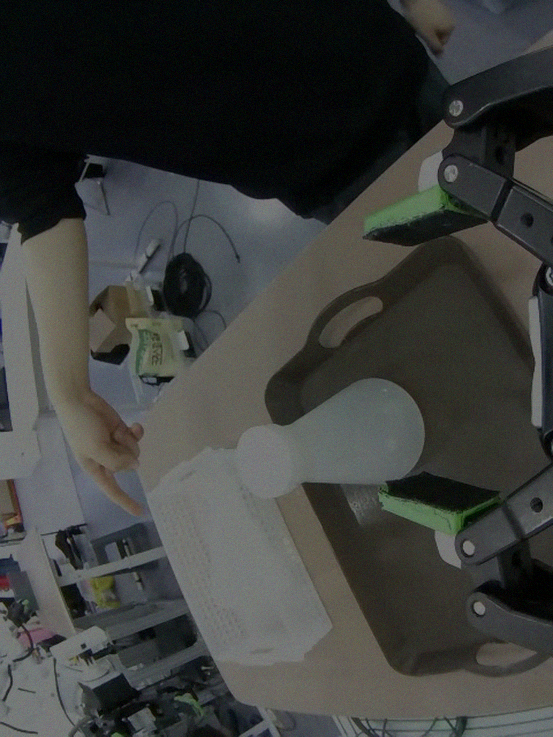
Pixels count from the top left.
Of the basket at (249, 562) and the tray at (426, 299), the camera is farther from the basket.
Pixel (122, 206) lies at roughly 263 centimetres from the camera.
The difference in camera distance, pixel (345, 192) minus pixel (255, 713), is -137 centimetres.
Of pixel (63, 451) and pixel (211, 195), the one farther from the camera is pixel (63, 451).
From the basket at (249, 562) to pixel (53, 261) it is 41 centimetres.
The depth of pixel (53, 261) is 40 centimetres.
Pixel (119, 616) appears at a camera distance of 209 centimetres.
